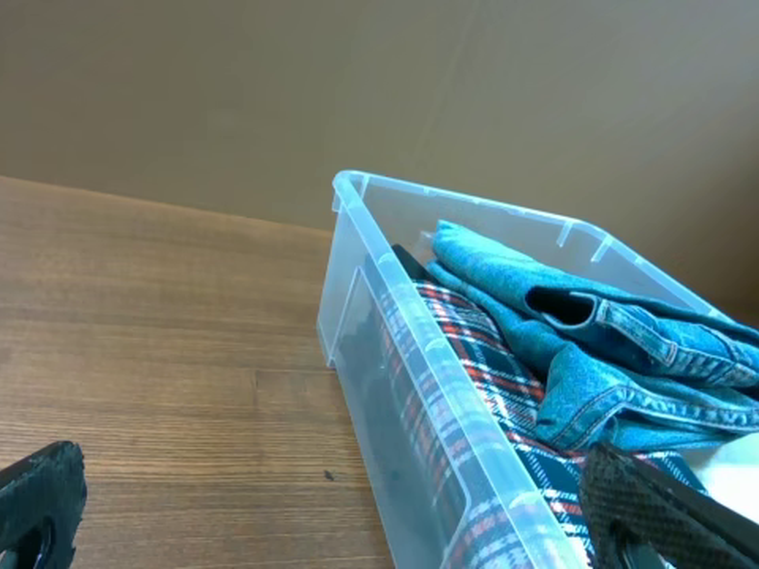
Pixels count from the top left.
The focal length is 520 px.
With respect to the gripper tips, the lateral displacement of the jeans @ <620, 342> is fifteen centimetres right.
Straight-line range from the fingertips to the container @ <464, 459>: eleven centimetres.
